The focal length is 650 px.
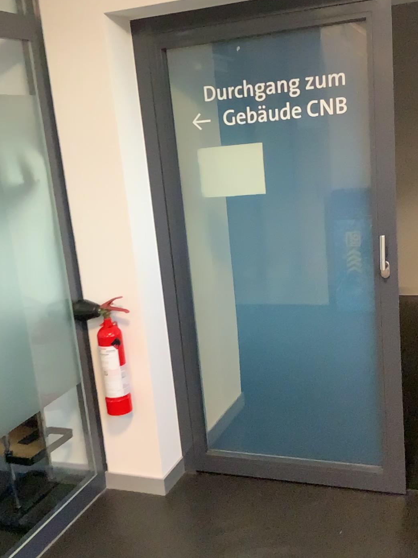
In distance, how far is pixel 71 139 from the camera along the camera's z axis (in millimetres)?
2673

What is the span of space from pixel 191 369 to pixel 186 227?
0.80m

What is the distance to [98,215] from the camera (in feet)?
8.93

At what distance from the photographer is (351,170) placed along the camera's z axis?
2522 mm

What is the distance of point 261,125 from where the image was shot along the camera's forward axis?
2625 millimetres

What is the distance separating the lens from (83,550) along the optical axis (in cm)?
258

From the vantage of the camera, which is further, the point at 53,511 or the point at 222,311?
the point at 222,311

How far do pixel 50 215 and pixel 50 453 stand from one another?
1.19 m

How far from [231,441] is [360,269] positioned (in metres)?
1.40

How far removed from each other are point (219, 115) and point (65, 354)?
1264 millimetres

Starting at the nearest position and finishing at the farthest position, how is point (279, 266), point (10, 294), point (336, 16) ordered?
point (336, 16), point (10, 294), point (279, 266)

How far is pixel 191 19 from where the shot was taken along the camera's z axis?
8.41ft

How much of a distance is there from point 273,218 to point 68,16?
1.14 metres

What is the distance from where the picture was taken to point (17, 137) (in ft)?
8.93

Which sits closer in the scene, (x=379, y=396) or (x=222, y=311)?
(x=379, y=396)

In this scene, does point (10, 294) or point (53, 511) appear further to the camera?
point (53, 511)

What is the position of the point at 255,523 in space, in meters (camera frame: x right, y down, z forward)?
(0.19, 1.01, 2.65)

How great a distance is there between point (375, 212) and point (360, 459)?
115 centimetres

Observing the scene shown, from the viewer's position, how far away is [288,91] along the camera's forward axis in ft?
8.32

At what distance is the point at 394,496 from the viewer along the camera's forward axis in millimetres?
2741

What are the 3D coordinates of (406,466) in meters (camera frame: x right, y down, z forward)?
(0.92, 0.88, 2.99)

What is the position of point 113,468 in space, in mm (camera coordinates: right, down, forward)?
(-442, 881, 3003)

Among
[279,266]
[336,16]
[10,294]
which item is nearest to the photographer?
[336,16]
